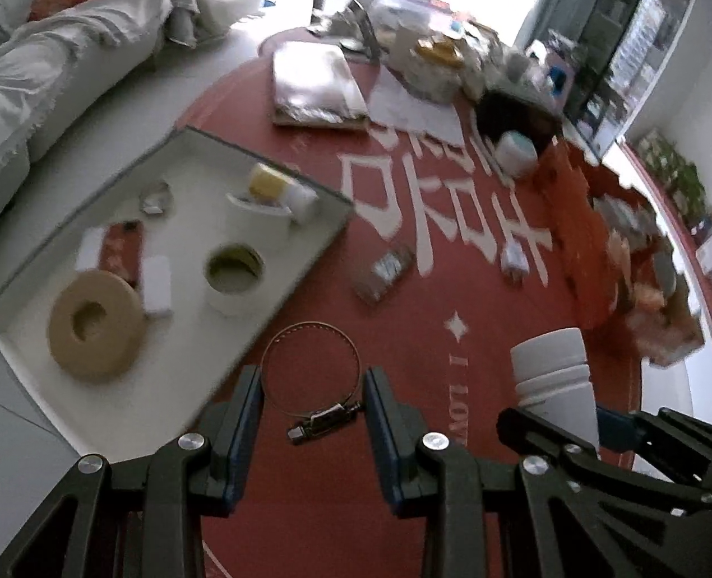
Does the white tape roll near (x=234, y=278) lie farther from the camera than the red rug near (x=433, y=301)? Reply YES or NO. NO
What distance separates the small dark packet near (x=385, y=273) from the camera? 0.294 m
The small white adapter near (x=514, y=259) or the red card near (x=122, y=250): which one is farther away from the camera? The small white adapter
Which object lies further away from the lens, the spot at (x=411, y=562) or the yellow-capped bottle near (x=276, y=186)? The yellow-capped bottle near (x=276, y=186)
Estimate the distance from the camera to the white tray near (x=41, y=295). 0.207 m
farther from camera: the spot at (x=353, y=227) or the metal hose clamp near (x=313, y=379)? The spot at (x=353, y=227)
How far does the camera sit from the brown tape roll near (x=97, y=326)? 0.208 m
